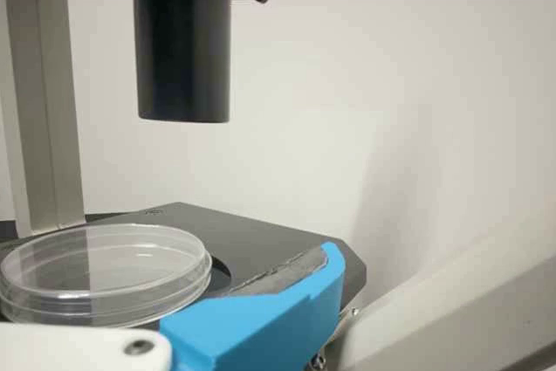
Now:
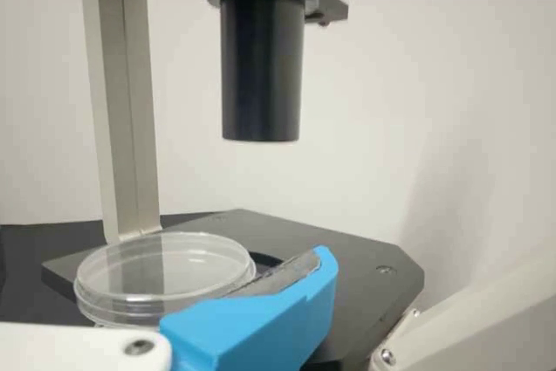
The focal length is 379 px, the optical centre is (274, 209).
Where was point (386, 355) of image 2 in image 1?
[317, 361]
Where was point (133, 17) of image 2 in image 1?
out of view
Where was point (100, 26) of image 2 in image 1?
out of view
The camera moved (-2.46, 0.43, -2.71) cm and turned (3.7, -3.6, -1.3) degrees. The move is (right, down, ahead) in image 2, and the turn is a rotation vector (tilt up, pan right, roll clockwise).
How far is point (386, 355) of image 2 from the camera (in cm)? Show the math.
In image 1: (317, 361)
Lens distortion: small
Corrected for the turn = (317, 361) rotated by (-3.7, 3.6, 1.3) degrees = (339, 393)
Disparity in x = 339 - 386 = -47 px
Pixels from centre = 339 - 274 = 65 px
Depth = (focal length · move right - pixels from centre · move ahead) / disparity = (379 · (-2.46) - 65 · (-2.71)) / (-47) = (-932.34 - (-176.15)) / (-47) = -756.19 / (-47) = 16.1 cm
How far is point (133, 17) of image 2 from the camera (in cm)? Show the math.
In image 1: out of view, so can't triangulate
Depth by eye ≈ 28.5 cm
